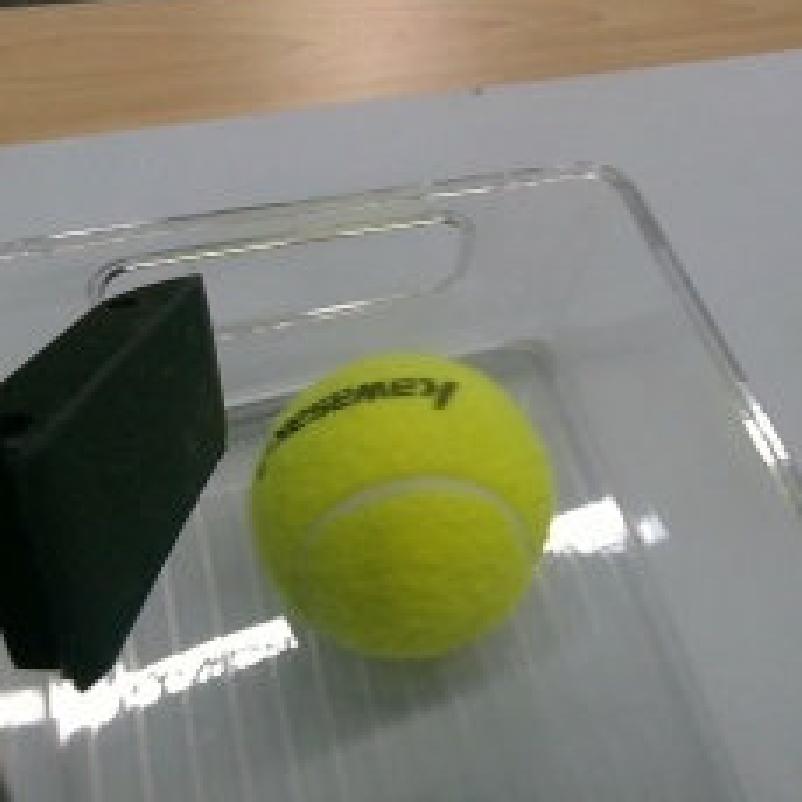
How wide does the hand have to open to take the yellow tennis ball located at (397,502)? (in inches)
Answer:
2.4in.
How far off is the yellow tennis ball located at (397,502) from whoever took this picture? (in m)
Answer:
0.144m.
